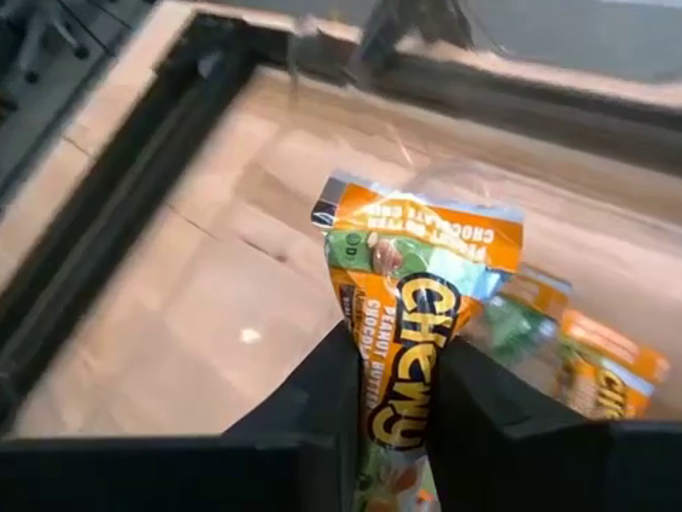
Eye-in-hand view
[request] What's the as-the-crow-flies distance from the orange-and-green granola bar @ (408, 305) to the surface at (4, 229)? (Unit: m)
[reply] about 0.444 m
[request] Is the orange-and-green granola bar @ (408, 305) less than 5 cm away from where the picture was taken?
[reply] no
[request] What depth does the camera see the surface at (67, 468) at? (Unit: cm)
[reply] about 3.5 cm
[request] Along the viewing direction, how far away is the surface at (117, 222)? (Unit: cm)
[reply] about 31.9 cm
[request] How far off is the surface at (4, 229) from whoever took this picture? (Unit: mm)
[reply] about 403 mm
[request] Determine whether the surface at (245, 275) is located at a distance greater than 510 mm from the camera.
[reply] no
